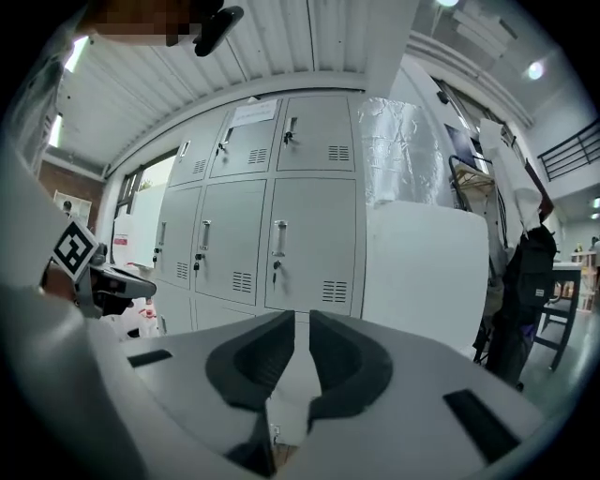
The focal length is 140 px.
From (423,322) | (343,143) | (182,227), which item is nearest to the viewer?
(423,322)

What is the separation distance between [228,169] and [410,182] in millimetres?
713

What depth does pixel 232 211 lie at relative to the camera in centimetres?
45.9

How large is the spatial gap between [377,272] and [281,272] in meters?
0.268

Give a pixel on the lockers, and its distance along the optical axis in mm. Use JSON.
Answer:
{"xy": [308, 245], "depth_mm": 415}

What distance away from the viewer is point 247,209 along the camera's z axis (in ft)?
1.483

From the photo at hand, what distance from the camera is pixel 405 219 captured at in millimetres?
333

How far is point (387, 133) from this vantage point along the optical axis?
47.4 centimetres

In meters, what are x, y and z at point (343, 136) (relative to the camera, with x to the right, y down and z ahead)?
(0.154, -0.383, 0.436)

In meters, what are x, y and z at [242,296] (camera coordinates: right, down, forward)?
(-0.193, 0.181, 0.426)

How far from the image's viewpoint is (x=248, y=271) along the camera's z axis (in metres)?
0.431

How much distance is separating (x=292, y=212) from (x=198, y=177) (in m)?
0.461

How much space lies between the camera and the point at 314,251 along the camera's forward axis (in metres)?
0.411

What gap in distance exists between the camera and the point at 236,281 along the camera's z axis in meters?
0.433

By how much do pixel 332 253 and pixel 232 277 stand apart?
32.9cm

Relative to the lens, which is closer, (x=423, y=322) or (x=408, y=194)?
(x=423, y=322)

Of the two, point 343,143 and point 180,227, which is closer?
point 343,143

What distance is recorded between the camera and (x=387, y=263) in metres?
0.332
